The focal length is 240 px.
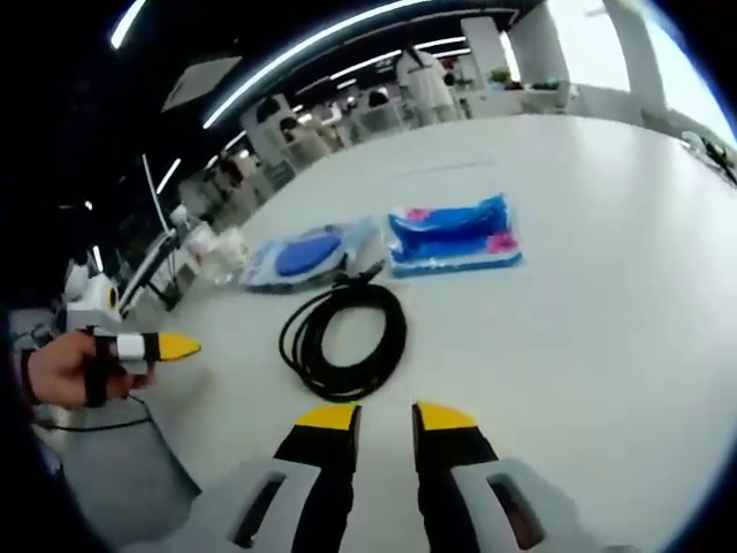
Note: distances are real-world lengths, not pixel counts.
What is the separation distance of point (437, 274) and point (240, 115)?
4762mm

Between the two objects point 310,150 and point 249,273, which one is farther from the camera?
point 310,150

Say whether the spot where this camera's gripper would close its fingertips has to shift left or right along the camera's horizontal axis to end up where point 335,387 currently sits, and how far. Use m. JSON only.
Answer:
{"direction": "left", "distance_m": 0.043}

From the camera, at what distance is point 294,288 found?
0.29 metres

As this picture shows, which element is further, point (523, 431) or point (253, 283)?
point (253, 283)

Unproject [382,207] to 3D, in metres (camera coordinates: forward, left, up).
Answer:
(0.363, -0.005, 0.122)

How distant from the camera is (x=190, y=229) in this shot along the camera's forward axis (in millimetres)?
328

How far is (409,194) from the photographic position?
1.201ft

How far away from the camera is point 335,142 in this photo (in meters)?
2.03

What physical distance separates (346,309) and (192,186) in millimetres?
5203

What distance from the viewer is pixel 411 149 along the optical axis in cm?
59.6

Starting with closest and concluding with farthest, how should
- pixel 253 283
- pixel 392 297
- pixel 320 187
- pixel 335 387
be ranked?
pixel 335 387 < pixel 392 297 < pixel 253 283 < pixel 320 187

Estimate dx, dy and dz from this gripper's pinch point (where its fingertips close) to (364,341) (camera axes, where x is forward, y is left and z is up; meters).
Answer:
(0.067, 0.024, 0.011)

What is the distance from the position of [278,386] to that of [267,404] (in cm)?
2.0

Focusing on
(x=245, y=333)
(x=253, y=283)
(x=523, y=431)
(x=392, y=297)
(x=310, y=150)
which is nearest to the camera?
(x=523, y=431)

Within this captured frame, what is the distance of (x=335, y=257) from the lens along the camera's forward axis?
292 mm

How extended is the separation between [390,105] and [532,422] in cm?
257.3

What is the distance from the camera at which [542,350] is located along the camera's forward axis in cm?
13.2

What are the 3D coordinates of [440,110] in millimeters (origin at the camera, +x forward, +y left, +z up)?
(2048, -648, 1898)

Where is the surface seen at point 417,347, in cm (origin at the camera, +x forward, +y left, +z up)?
(17.3, -2.7, -4.4)

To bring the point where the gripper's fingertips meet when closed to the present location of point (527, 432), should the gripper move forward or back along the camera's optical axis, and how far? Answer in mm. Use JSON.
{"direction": "back", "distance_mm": 26}

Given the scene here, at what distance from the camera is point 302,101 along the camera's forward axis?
2701 millimetres

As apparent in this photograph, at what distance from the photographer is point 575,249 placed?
0.572ft

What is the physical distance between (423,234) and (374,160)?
485mm

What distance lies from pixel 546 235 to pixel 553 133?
1.658ft

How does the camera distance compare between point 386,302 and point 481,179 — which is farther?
point 481,179

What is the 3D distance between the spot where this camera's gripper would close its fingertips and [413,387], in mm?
29
